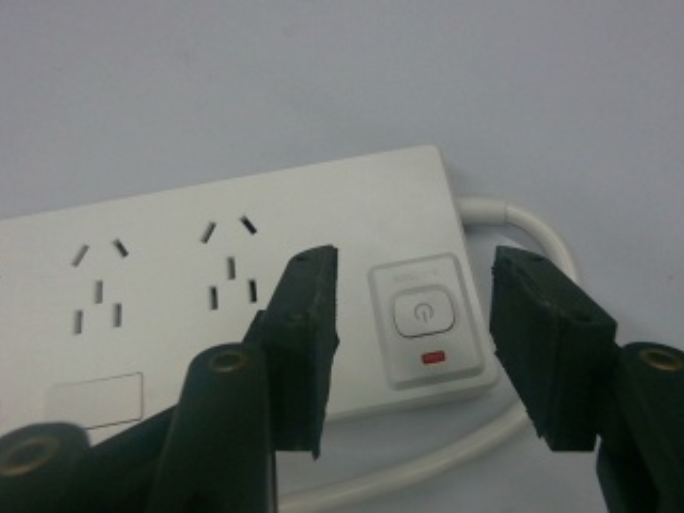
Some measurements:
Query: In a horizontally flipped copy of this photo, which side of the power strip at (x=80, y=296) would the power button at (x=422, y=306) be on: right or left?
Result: Left
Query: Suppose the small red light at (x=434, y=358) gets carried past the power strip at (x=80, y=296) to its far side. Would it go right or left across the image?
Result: Left
